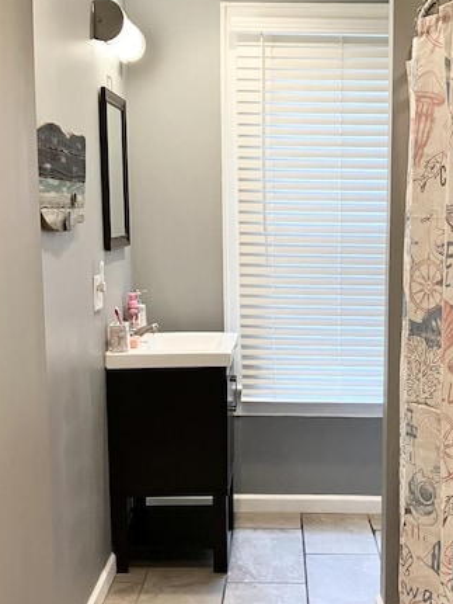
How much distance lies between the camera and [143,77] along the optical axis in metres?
4.33

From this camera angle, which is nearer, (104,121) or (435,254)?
(435,254)

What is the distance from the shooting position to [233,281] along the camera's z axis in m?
4.40

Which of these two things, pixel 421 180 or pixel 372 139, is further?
pixel 372 139

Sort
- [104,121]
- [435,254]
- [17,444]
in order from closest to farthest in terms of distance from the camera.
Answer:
[17,444], [435,254], [104,121]

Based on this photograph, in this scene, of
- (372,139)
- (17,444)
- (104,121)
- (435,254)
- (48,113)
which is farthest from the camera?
(372,139)

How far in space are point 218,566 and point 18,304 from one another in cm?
250

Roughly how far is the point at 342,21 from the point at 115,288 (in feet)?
5.27

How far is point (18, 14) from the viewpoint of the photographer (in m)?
1.59

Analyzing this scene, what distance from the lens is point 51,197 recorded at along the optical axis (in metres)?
2.75

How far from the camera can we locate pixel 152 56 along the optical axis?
14.2 feet

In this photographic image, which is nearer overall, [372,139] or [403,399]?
[403,399]

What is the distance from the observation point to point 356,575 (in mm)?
3747

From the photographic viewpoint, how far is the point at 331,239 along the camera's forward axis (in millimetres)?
4341

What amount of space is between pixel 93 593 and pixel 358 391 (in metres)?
1.66

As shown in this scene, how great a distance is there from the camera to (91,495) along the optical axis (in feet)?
11.2

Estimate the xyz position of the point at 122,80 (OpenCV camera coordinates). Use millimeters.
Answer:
(-460, -983, 4214)

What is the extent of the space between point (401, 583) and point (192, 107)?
2524mm

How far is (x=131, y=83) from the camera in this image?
4.33 meters

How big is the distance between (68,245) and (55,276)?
21 centimetres

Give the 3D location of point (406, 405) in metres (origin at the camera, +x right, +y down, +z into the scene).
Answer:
(0.50, 0.29, 2.52)

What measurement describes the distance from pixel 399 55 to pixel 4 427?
6.70 ft

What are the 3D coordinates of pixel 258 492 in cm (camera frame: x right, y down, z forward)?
(16, 95, 451)
